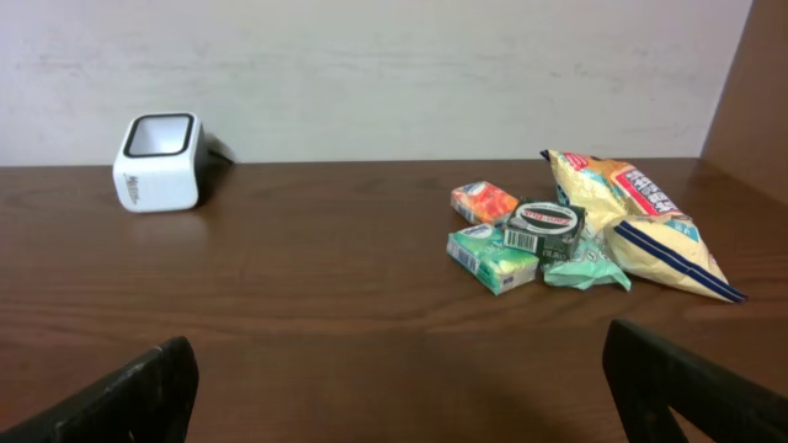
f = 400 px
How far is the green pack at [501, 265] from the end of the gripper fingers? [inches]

I estimate 11.1 in.

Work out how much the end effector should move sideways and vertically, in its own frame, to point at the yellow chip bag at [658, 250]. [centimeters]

Move the gripper 22.9 cm right and 9.5 cm down.

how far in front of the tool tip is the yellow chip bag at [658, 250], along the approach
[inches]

9.0 in ahead.

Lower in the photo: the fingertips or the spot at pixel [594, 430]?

The spot at pixel [594, 430] is lower in the photo.

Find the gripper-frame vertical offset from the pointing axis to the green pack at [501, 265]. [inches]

The up/down offset of the green pack at [501, 265] from the tool axis, in the gripper frame, is 4.5 in down.

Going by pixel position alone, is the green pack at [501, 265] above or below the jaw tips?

The green pack at [501, 265] appears above the jaw tips in the picture.

